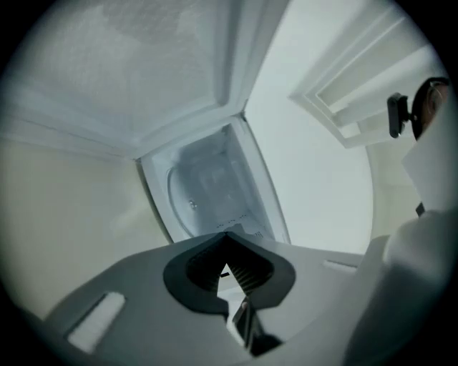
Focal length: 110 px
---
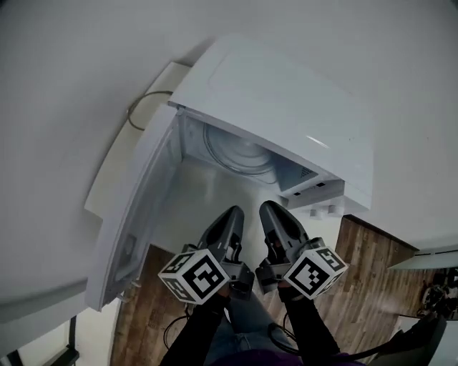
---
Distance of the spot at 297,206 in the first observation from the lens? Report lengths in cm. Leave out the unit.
55.9
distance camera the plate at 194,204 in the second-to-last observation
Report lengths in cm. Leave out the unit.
35.5
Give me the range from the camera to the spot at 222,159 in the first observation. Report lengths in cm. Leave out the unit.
43.5
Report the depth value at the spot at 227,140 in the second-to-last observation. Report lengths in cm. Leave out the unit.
28.6
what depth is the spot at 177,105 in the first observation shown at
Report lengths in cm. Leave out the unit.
12.3
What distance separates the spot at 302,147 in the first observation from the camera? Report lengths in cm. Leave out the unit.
57.6
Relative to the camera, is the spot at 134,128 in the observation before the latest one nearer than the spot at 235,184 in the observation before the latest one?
Yep
